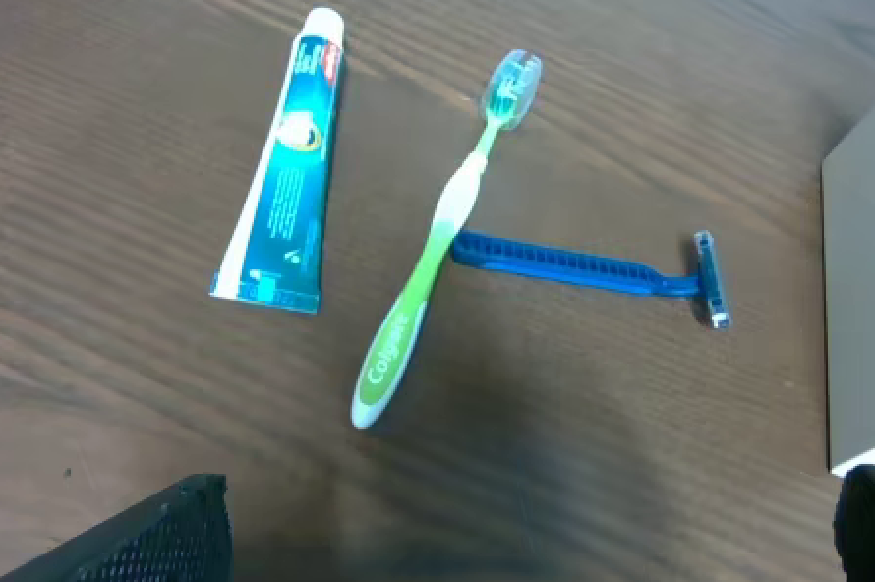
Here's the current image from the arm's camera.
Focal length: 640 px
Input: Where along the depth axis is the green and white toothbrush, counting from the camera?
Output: 0.285 m.
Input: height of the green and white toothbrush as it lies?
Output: 0.025 m.
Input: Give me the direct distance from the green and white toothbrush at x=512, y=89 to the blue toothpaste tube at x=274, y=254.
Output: 0.130 m.
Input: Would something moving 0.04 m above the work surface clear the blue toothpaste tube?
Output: Yep.
